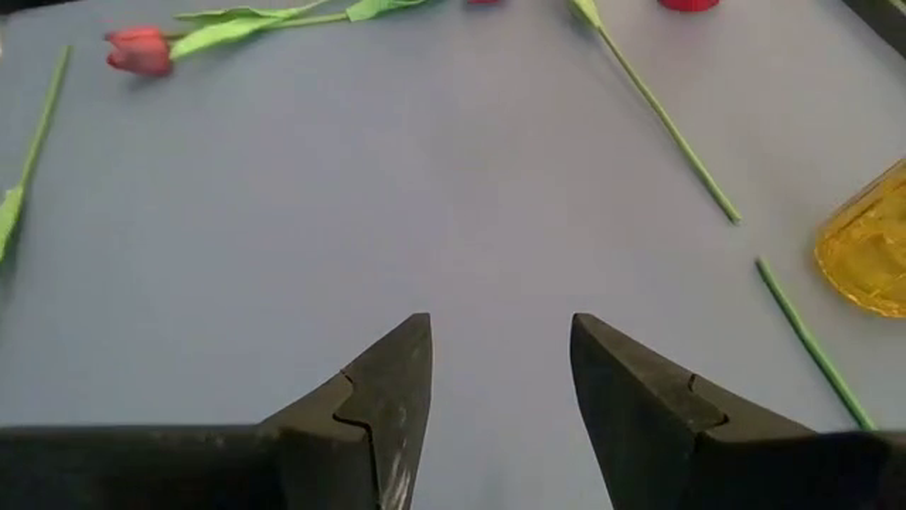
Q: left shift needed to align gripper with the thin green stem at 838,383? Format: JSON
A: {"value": false}
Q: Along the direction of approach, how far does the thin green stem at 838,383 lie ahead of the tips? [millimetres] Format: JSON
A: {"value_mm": 84}
